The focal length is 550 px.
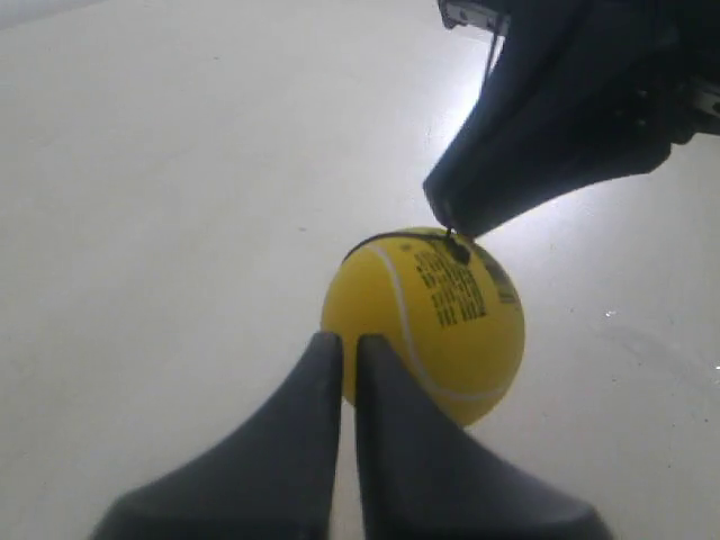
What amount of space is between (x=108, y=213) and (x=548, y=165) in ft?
0.870

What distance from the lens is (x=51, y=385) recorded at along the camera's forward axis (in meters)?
0.234

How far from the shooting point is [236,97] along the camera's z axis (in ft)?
1.541

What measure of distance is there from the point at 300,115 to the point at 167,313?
238 millimetres

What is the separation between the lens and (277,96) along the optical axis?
0.482m

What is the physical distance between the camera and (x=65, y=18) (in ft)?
1.838

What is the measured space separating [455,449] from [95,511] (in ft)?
0.577

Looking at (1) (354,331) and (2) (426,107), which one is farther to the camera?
(2) (426,107)

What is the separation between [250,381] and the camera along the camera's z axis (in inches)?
9.72

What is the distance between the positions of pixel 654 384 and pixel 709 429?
29mm

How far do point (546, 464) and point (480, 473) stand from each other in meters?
0.193

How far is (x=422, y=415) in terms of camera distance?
0.082 meters

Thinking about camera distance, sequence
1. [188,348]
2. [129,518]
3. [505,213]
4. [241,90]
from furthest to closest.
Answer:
[241,90] > [188,348] > [505,213] > [129,518]

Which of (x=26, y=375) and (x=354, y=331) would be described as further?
(x=26, y=375)

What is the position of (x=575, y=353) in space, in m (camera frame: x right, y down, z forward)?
(0.112, 0.056, 0.287)

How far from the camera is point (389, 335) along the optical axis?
0.418 ft

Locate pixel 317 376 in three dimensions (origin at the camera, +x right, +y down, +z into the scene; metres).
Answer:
(-0.007, 0.022, 0.094)

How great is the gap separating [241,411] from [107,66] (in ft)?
1.232

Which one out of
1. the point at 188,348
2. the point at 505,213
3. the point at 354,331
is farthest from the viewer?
the point at 188,348

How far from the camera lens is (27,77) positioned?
0.452 m

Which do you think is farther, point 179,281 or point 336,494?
point 179,281

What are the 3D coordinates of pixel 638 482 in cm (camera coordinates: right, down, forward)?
(11.8, 9.9, 23.4)

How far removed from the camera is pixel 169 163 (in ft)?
1.235
